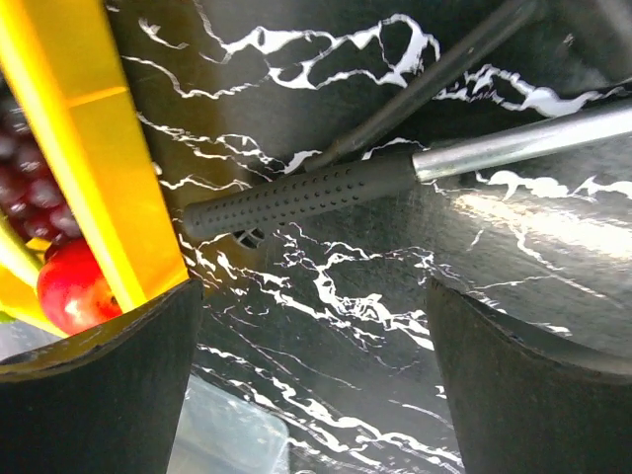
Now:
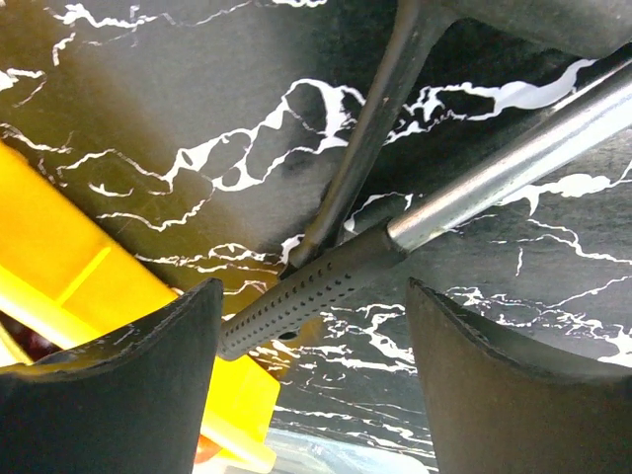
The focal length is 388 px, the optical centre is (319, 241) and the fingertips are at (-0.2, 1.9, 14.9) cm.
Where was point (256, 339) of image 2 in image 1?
[238, 220]
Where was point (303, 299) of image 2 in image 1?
[308, 193]
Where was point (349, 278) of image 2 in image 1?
[361, 186]
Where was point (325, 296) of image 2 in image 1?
[330, 196]
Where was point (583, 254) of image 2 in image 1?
[522, 247]
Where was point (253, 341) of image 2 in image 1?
[234, 222]
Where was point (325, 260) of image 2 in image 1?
[344, 167]
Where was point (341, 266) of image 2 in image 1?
[358, 174]
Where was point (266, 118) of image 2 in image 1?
[354, 34]
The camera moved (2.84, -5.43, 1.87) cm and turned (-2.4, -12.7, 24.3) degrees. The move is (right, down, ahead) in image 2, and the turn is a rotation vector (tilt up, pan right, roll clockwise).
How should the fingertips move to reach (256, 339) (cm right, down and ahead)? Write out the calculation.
In image 1: (238, 220)
Lens distortion: small
With the camera's turn undone = (238, 220) rotated by (2.4, 12.7, -24.3) degrees = (318, 221)
Disparity in y = 221 - 339 = -118 px
Pixels from centre = 221 - 241 = -20 px
Depth = (focal length * move down - pixels from centre * move ahead) / disparity = (388 * (-5.43) - (-20) * 1.87) / (-118) = (-2106.84 - (-37.4)) / (-118) = -2069.44 / (-118) = 17.5 cm
Right of the camera = (x - centre x) * depth / focal length = (256 - 319) * 17.5 / 388 = -2.8 cm
Down from the camera = (y - centre y) * depth / focal length = (339 - 241) * 17.5 / 388 = 4.4 cm
Offset = (right, down, depth) - fingertips = (-2.8, 4.4, 17.5) - (-0.2, 1.9, 14.9) = (-2.6, 2.5, 2.6) cm
If I closed now, would that point be between the fingertips? no
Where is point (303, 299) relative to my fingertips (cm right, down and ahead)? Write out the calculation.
In image 1: (308, 193)
Lens distortion: small
With the camera's turn undone = (308, 193) rotated by (2.4, 12.7, -24.3) degrees = (370, 167)
Disparity in y = 167 - 299 = -132 px
Pixels from centre = 167 - 241 = -74 px
Depth = (focal length * move down - pixels from centre * move ahead) / disparity = (388 * (-5.43) - (-74) * 1.87) / (-132) = (-2106.84 - (-138.38)) / (-132) = -1968.46 / (-132) = 14.9 cm
Right of the camera = (x - centre x) * depth / focal length = (303 - 319) * 14.9 / 388 = -0.6 cm
Down from the camera = (y - centre y) * depth / focal length = (299 - 241) * 14.9 / 388 = 2.2 cm
Offset = (right, down, depth) - fingertips = (-0.6, 2.2, 14.9) - (-0.2, 1.9, 14.9) = (-0.4, 0.3, 0.0) cm
If I closed now, would that point be between the fingertips? yes
